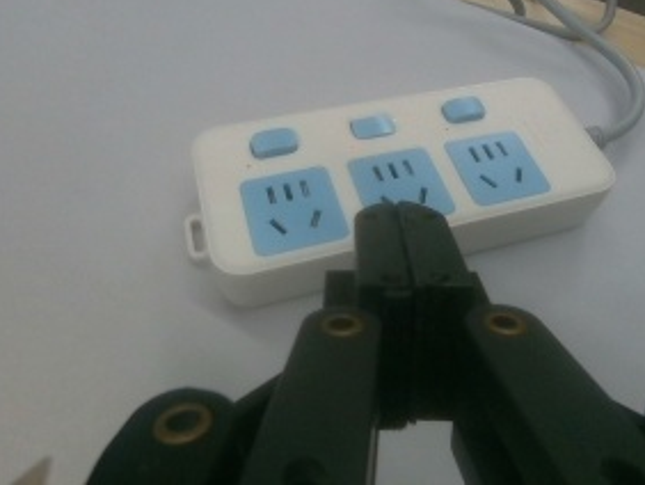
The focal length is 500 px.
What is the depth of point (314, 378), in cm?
6.1
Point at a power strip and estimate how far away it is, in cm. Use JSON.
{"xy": [481, 149], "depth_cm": 20.6}
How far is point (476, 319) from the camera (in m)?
0.073
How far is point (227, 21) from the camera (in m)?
0.290
